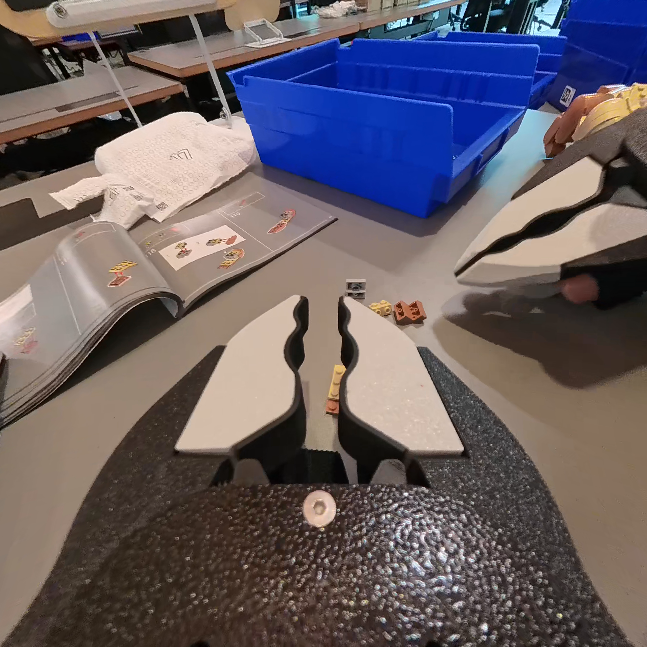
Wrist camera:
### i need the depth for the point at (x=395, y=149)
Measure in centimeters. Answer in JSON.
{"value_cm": 25.5}

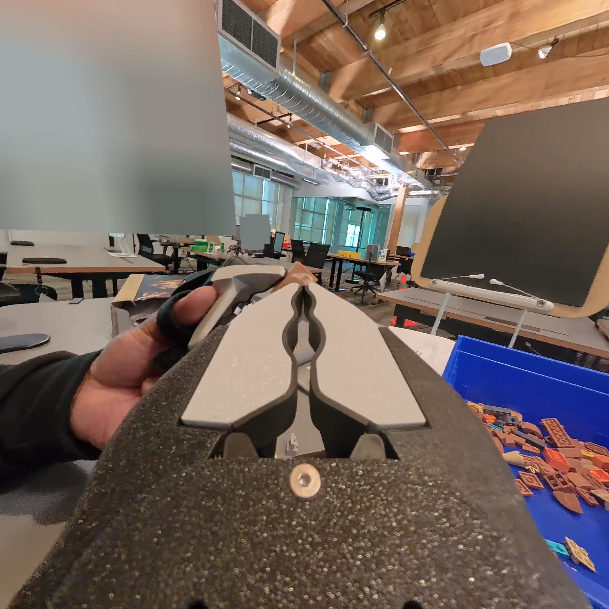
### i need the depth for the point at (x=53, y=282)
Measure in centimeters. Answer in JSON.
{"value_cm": 301.4}

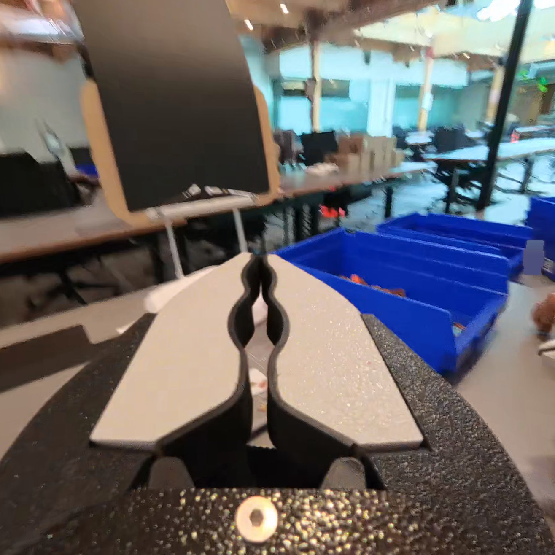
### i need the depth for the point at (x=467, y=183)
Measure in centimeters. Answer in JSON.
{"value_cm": 429.2}

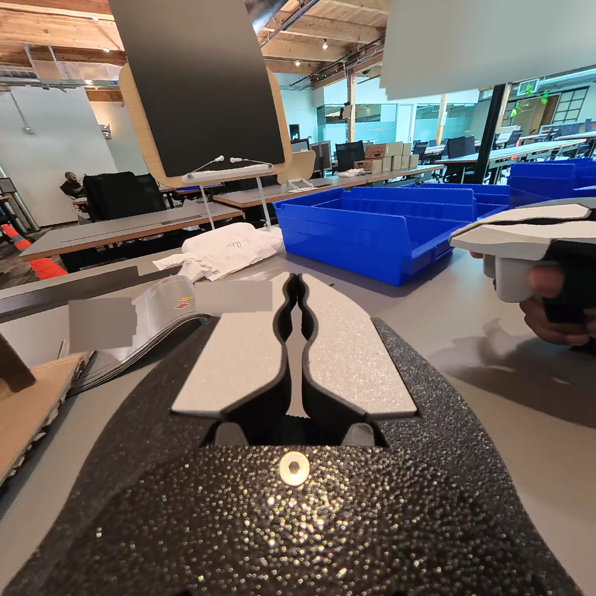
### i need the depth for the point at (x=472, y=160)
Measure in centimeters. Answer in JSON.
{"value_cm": 326.8}

